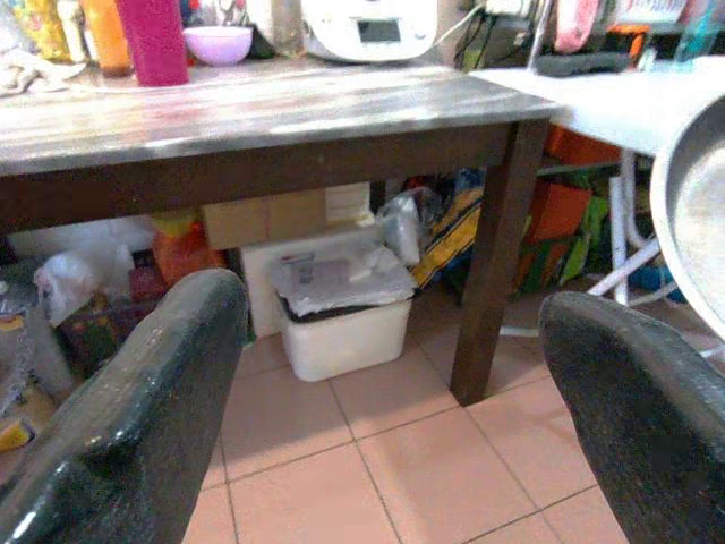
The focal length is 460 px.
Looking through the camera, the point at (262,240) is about 1166 mm away.
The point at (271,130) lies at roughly 565 mm from the camera.
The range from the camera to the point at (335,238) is 1192 mm.
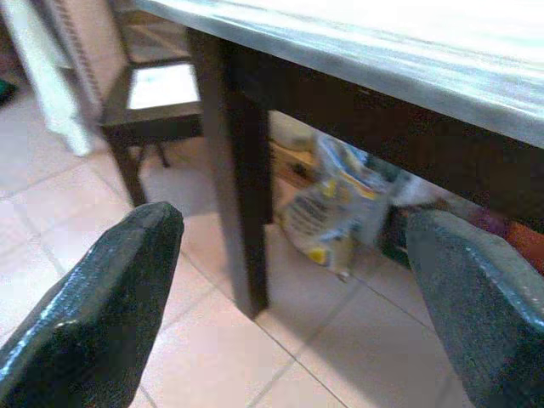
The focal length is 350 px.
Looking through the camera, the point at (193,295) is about 896 mm away.
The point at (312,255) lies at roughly 940 mm from the camera.
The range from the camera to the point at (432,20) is 256 mm.
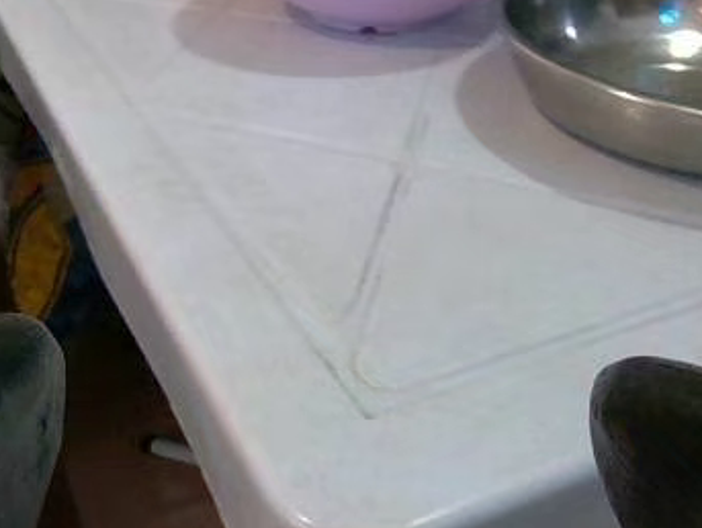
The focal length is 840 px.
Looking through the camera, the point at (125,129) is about 300 mm away.
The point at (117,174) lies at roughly 279 mm from the camera.
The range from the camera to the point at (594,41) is 343 mm.
